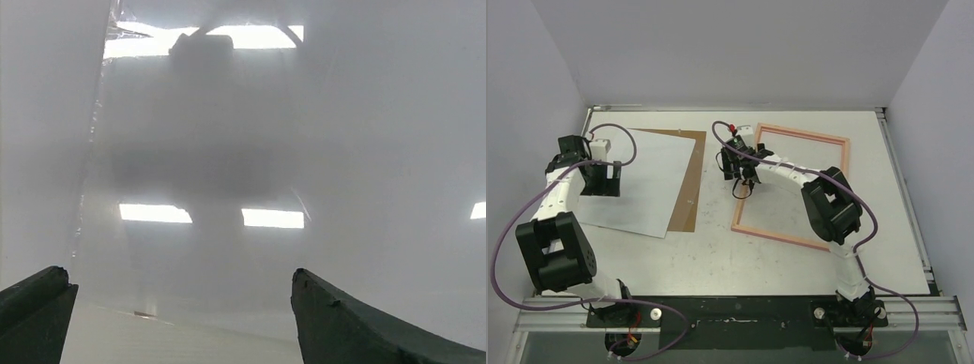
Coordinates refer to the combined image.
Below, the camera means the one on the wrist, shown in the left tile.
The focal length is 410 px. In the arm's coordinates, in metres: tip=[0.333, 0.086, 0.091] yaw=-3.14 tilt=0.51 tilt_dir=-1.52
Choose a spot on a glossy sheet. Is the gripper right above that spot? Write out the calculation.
Glossy sheet: at (322, 142)
Going straight down, the gripper lands at: (189, 207)
Error right in the image ~ 0.069 m
Error up in the image ~ 0.037 m
Image right, in the arm's axes = (cos(yaw), sin(yaw)) = (cos(-3.14), sin(-3.14)) = (-1.000, -0.002)
Image up, in the arm's axes = (-sin(yaw), cos(yaw)) = (0.002, -1.000)
Move = error right * image right + error up * image up = 0.069 * (-1.000, -0.002) + 0.037 * (0.002, -1.000) = (-0.069, -0.037) m
Target = tip + move = (0.333, 0.086) + (-0.069, -0.037) = (0.264, 0.049) m
Distance to move = sqrt((-0.069)**2 + (-0.037)**2) = 0.078 m
Lined up (within 0.02 m)? 0.078 >= 0.02, so no
